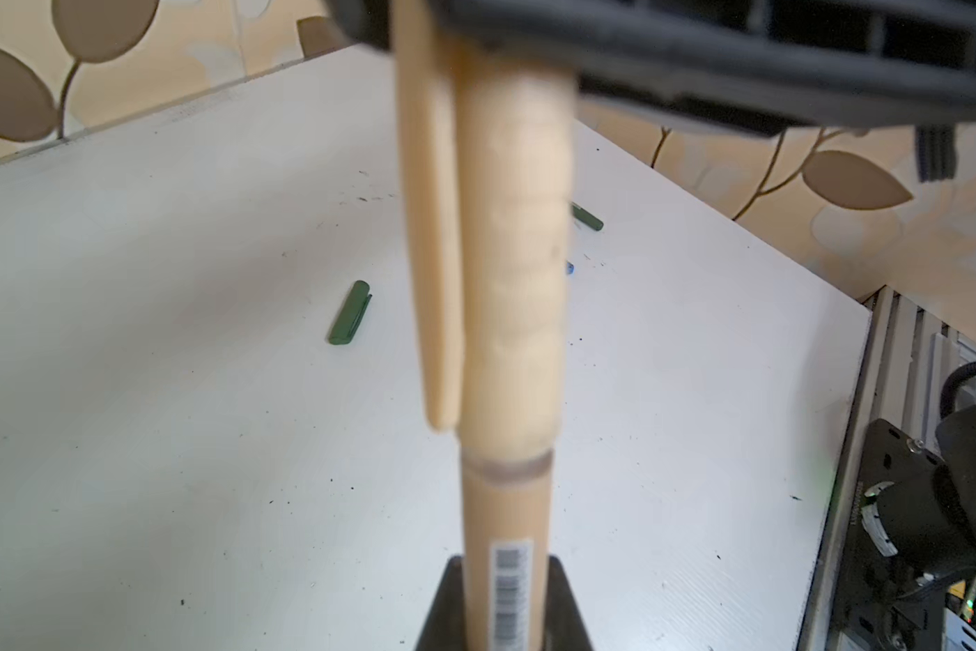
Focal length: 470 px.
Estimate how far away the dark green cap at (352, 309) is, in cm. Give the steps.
Real span ≈ 5.6 cm
Edges: (336, 345), (366, 282)
Apparent span = √((366 − 336)² + (345 − 282)²) = 70 px
Distance = focal length × real span / apparent span = 470 × 5.6 / 70 = 37.6 cm
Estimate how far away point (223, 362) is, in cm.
34.2
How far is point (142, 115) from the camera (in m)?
0.488
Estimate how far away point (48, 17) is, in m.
0.396
